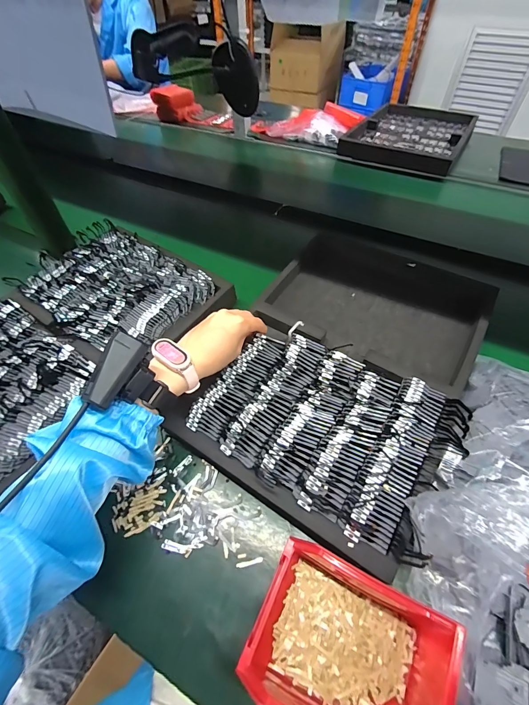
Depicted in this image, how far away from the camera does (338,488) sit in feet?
1.068

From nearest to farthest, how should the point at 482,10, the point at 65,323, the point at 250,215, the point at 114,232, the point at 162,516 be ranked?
the point at 162,516
the point at 65,323
the point at 114,232
the point at 250,215
the point at 482,10

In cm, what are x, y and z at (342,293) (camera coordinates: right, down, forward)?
(12.7, -9.5, 52.0)

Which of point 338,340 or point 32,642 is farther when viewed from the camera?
point 32,642

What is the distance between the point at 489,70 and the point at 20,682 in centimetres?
332.0

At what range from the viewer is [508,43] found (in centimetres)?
187.5

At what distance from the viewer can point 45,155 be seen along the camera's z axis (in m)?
1.007

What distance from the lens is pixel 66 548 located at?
0.858 ft

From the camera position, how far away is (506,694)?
10.08 inches

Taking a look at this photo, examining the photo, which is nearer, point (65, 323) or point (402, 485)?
point (402, 485)

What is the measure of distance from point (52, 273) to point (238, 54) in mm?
758

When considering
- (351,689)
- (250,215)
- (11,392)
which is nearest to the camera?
(351,689)

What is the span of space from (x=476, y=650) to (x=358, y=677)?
101 mm

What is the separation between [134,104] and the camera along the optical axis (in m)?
1.148

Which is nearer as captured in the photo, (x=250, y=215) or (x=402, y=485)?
(x=402, y=485)

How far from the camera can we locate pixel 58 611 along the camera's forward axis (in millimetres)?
734

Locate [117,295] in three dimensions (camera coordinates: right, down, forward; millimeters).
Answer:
(-227, -88, 496)

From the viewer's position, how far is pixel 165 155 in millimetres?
1225

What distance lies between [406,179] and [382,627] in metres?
0.985

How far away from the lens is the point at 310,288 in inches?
20.79

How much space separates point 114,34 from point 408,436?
6.678ft

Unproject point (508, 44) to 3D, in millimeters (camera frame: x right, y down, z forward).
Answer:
(1425, -1796, 1878)

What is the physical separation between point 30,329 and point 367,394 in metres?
0.484
